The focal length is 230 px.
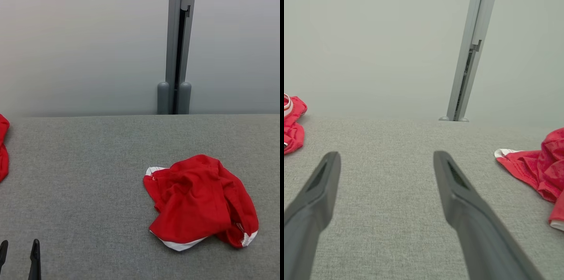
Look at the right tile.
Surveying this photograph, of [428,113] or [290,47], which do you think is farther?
[428,113]

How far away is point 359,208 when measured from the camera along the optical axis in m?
0.245

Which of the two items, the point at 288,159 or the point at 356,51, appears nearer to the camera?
the point at 288,159

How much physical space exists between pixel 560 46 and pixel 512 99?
0.217 meters

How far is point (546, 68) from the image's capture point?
84.2 centimetres

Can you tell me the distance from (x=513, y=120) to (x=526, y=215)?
691 millimetres

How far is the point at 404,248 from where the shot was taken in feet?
0.707

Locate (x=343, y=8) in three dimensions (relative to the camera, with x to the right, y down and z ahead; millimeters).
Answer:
(-237, -389, 660)

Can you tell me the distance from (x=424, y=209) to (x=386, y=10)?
0.635 metres

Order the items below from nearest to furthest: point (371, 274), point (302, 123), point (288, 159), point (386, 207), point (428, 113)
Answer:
point (371, 274), point (386, 207), point (288, 159), point (302, 123), point (428, 113)

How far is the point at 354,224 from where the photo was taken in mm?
228

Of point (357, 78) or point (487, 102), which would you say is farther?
point (487, 102)

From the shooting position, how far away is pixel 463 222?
78 mm

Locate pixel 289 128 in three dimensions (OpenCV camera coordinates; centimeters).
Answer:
(-21.1, -1.8, 34.5)

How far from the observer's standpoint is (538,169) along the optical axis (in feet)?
1.085

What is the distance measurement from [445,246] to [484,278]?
0.569ft

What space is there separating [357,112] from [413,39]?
0.312 metres

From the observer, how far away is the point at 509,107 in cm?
90.0

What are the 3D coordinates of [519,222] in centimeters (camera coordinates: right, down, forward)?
(10.3, 8.9, 26.6)

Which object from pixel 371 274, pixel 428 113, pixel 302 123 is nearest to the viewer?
pixel 371 274

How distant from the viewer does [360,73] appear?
759 mm

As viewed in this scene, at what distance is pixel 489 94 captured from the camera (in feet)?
2.828

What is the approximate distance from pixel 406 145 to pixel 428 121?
0.120 meters
